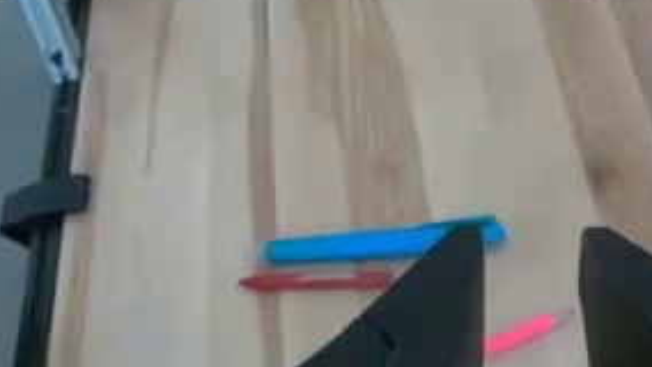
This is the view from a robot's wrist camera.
Estimate how far from the lens the spot at pixel column 233, row 290 is. [centimeters] Format: JSON -> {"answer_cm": 43.8}
Tell me if the spot at pixel column 623, row 33 is farther away than the spot at pixel column 65, row 60. Format: JSON -> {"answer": false}
How far is the spot at pixel column 65, row 60 located from the spot at pixel column 386, row 230 in centimeters? Format: JSON -> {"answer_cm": 28.9}
The spot at pixel column 386, row 230 is less than 20 cm from camera, true? Format: JSON -> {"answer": false}
What's the range from the camera to the spot at pixel column 324, row 12 in centimeters? Format: JSON -> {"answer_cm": 50.8}
Calculate the distance from the spot at pixel column 324, row 12 to the spot at pixel column 623, row 33. [centimeters] Format: JSON -> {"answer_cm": 20.0}
Straight-line distance, the spot at pixel column 650, row 225 to the spot at pixel column 233, row 290 in centimeters? Format: JSON -> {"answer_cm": 23.0}
Need to know the nearer one: the spot at pixel column 650, row 225 or the spot at pixel column 81, row 53. Format: JSON -> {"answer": "spot at pixel column 650, row 225"}
